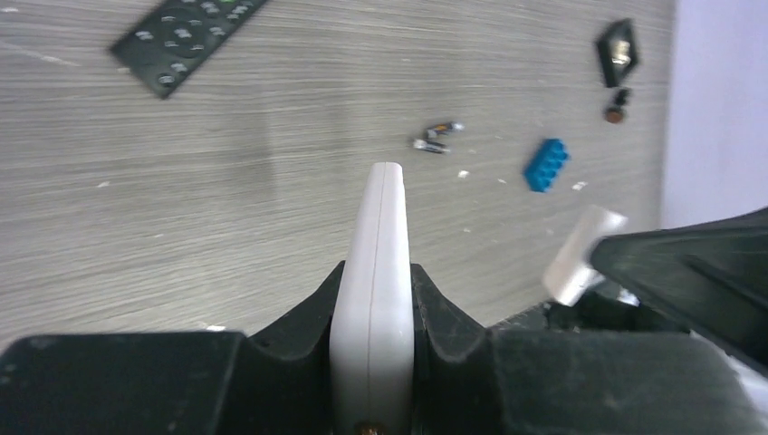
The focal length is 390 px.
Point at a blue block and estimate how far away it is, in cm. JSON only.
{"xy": [542, 171], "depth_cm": 47.0}
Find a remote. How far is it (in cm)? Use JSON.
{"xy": [185, 29], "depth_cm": 24.8}
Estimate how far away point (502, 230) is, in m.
0.470
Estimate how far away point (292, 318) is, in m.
0.088
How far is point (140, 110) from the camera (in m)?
0.251
